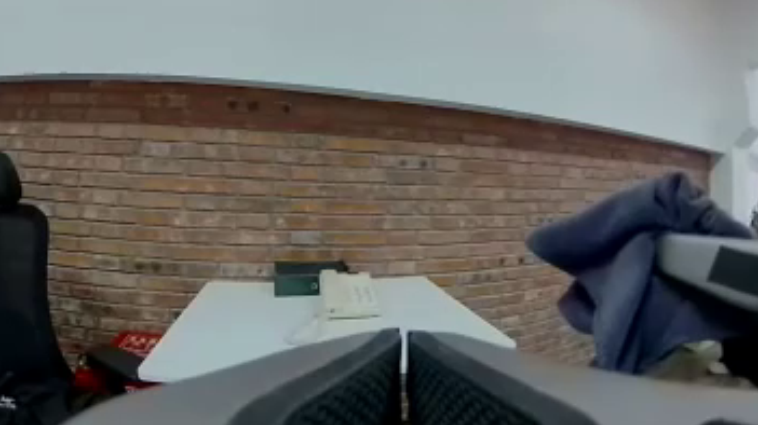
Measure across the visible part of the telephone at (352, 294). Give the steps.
Actual size ≈ 16.2 cm
Edge pixels: (320, 294), (376, 294)
Size in pixels = 376 - 320 = 56 px
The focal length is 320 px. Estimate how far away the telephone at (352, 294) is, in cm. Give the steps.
Depth = focal length × actual size / size in pixels = 320 × 16.2 / 56 = 92.6 cm
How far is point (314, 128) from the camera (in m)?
1.17
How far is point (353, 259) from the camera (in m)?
1.20
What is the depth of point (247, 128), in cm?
109.6
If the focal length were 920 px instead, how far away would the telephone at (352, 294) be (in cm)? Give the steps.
Depth = focal length × actual size / size in pixels = 920 × 16.2 / 56 = 266.1 cm
